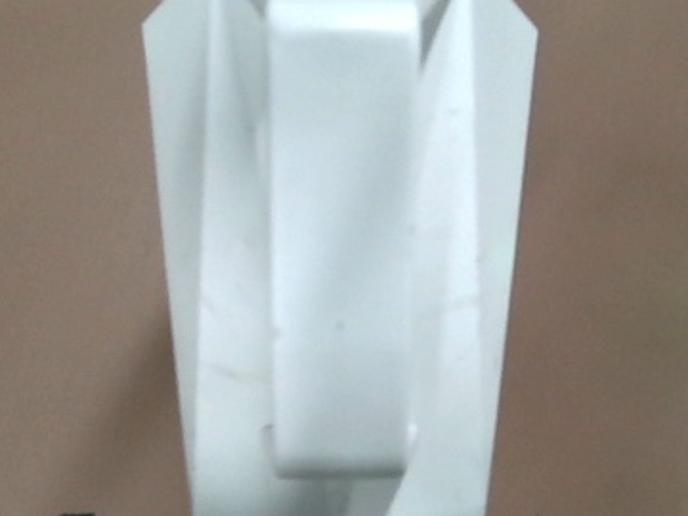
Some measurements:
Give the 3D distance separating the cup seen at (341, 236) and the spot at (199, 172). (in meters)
0.044 meters
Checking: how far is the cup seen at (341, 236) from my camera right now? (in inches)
5.6 inches
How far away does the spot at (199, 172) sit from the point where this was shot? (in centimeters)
16.9 centimeters
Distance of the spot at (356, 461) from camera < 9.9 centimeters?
Nope
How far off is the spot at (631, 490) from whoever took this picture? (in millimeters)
680 millimeters
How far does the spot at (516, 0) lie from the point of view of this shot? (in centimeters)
79.9 centimeters
